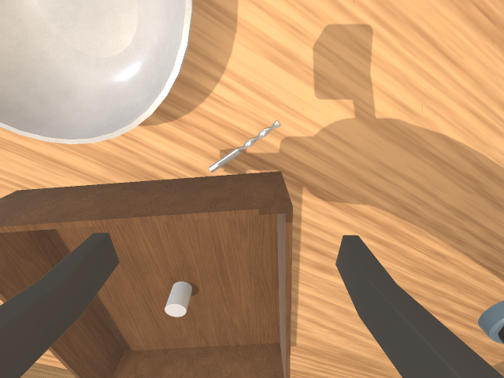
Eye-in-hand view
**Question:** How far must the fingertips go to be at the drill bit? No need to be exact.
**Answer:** 12 centimetres

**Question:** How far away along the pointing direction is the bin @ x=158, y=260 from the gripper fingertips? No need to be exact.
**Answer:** 12 centimetres

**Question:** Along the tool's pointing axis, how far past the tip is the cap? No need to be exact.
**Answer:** 10 centimetres

